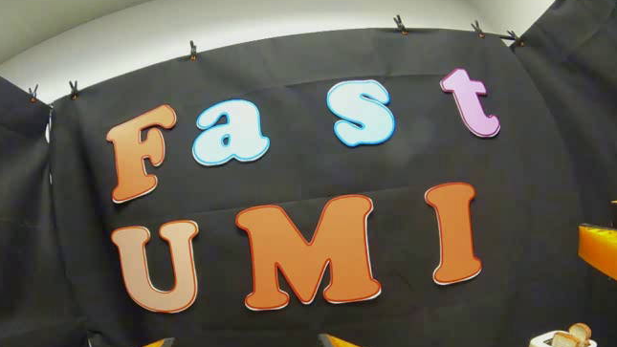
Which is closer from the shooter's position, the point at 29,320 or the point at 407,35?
the point at 29,320

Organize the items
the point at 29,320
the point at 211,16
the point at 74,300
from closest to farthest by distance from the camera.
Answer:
the point at 29,320
the point at 74,300
the point at 211,16

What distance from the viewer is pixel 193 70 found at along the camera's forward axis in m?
0.991

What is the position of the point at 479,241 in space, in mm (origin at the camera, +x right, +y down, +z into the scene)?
(501, 193, 764)

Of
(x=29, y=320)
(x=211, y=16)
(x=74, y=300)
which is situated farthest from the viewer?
(x=211, y=16)

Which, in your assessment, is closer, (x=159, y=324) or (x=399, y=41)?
(x=159, y=324)

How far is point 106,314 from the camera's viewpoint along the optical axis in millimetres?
783

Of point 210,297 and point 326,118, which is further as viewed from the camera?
point 326,118

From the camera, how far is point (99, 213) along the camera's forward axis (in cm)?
86.6

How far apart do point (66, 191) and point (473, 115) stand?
4.769 ft

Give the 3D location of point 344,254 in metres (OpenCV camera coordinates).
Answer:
(0.097, 0.228, 0.747)

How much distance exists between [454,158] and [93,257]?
1.232m

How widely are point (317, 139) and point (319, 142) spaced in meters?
0.014

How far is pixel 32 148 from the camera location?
0.792 metres

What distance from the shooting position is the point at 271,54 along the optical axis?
984 millimetres

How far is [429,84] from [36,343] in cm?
154.3

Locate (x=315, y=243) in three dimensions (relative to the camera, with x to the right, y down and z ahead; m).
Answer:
(0.020, 0.197, 0.754)

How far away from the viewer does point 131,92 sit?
38.56 inches

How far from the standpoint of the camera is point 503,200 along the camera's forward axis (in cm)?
80.0

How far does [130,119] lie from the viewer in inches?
36.74

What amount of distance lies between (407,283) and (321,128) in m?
0.532

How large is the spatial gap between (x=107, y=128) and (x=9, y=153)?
38.6 centimetres

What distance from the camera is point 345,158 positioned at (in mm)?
833
